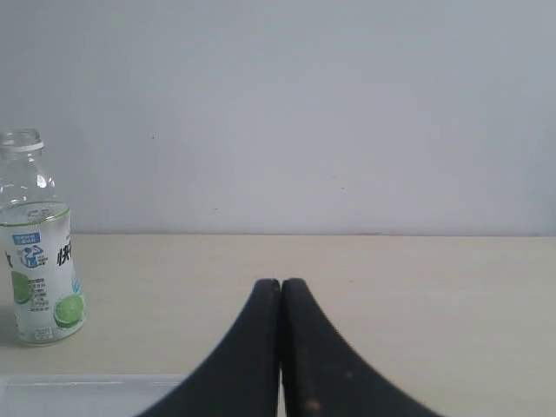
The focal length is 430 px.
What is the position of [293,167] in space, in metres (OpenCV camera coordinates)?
(0.024, -0.035, 0.637)

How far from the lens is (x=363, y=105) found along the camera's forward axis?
0.60 metres

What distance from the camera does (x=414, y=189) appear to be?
64.5 centimetres

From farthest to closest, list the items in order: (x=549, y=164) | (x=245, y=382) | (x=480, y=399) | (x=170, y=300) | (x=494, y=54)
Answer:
1. (x=549, y=164)
2. (x=494, y=54)
3. (x=170, y=300)
4. (x=480, y=399)
5. (x=245, y=382)

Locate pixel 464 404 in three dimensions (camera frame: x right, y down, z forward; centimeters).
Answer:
(15.6, 17.8, 36.0)

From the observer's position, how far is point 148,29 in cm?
56.9

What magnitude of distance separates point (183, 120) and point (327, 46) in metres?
0.23

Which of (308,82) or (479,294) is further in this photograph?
(308,82)

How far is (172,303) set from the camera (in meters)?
0.50

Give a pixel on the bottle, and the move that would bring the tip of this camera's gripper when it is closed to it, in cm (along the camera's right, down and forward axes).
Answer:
[39, 261], offset (-22.6, 3.3, 28.9)

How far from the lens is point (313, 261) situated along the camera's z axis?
22.92 inches

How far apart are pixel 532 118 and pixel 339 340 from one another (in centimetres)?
63.1

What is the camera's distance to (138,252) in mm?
615

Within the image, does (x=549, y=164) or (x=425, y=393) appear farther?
(x=549, y=164)

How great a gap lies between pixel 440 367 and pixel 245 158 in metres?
0.37

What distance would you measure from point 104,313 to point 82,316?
0.103 feet

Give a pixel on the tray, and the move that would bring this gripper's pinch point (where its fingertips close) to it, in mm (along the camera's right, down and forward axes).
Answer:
(87, 395), offset (-166, 144, 255)

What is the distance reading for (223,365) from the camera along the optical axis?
0.07 m

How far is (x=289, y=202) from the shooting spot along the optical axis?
2.162ft
